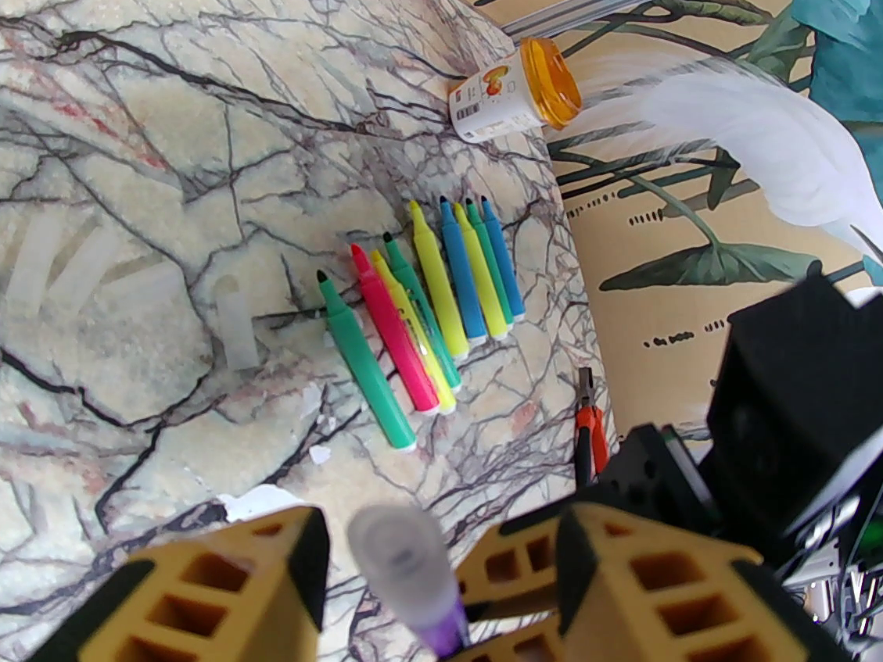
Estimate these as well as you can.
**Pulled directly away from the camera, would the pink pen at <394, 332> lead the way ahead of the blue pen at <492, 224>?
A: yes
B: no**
B

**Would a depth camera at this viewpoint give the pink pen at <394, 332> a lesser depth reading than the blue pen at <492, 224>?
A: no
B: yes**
B

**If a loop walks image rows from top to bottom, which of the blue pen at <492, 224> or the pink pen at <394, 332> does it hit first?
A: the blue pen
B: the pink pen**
A

